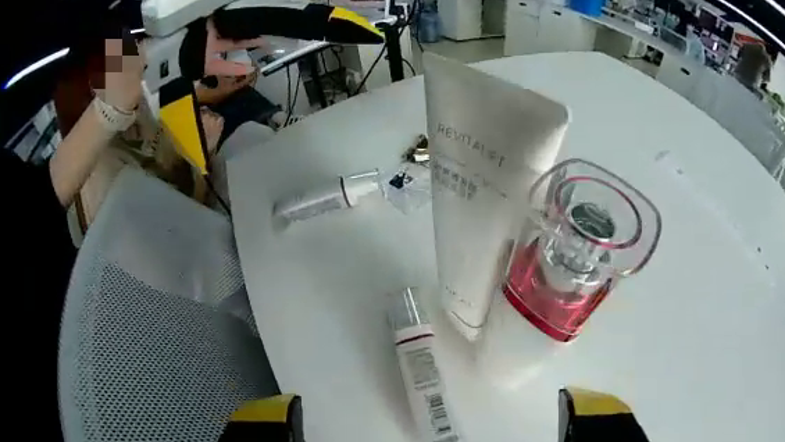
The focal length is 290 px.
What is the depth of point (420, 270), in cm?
25.6
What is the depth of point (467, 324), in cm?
19.4
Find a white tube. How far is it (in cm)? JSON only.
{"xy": [480, 184], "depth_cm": 10.2}
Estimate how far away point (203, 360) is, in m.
0.181
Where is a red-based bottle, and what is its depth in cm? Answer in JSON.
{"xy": [574, 260], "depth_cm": 7.9}
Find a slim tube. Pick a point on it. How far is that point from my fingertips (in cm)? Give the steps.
Where the fingertips would meet: pixel (456, 385), depth ≈ 12.8 cm
Slim tube: pixel (424, 375), depth ≈ 17.9 cm
Forward = object depth - fingertip depth = 17.9 - 12.8 = 5.1 cm
Right of the fingertips ≈ -1.7 cm
Down from the fingertips ≈ 1.5 cm
Straight-line distance = √(forward² + right² + down²) = √(5.1² + (-1.7)² + 1.5²) = 5.6 cm
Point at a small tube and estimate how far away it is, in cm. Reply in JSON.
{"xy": [324, 198], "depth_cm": 28.0}
